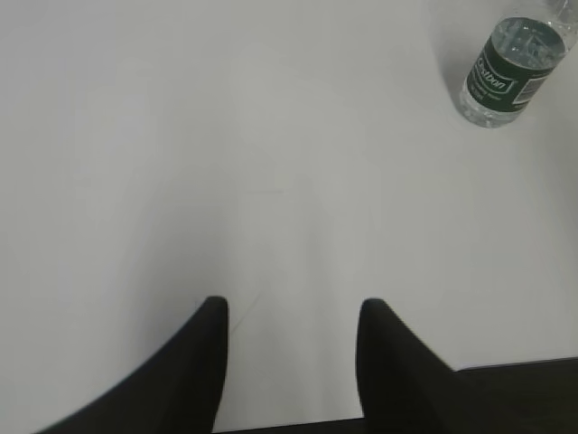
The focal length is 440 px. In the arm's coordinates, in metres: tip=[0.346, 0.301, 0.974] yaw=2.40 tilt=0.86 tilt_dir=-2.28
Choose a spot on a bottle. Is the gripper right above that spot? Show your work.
Bottle: pixel (511, 62)
Where the gripper would land: (302, 393)
Gap right in the picture ~ 0.176 m
Gap up in the picture ~ 0.251 m
Picture right, in the arm's axes = (cos(yaw), sin(yaw)) = (cos(2.40), sin(2.40)) = (-0.737, 0.675)
Picture up, in the arm's axes = (-sin(yaw), cos(yaw)) = (-0.675, -0.737)
Move = gap right * picture right + gap up * picture up = 0.176 * (-0.737, 0.675) + 0.251 * (-0.675, -0.737) = (-0.299, -0.066) m
New position = tip + move = (0.346, 0.301) + (-0.299, -0.066) = (0.047, 0.235) m
Length of the move = sqrt((-0.299)**2 + (-0.066)**2) = 0.306 m
Lined up (within 0.02 m)? 0.306 >= 0.02, so no
